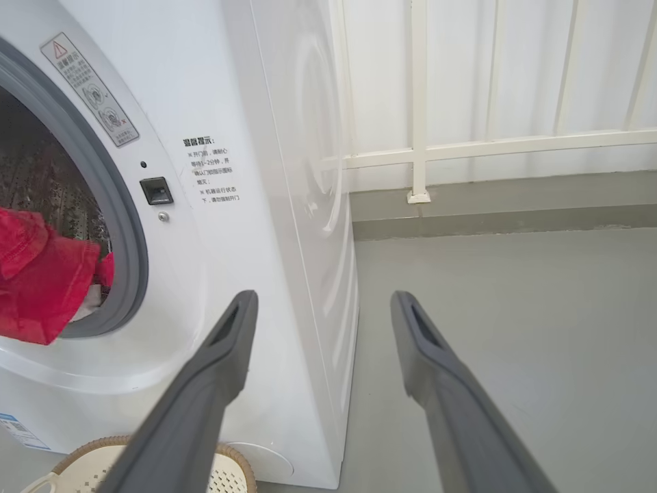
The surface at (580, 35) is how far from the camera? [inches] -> 32.5 inches
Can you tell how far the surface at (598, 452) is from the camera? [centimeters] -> 46.5 centimeters
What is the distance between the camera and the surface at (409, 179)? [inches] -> 43.0 inches
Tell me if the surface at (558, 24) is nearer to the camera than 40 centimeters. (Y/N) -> N
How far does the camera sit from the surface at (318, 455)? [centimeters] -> 40.7 centimeters
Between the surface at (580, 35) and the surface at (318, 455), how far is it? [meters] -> 1.087 meters
